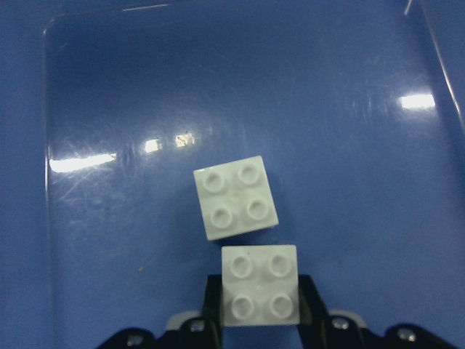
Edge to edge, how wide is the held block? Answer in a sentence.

My estimate is 1.3 inches.

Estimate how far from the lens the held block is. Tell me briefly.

Looks like 5.5 inches.

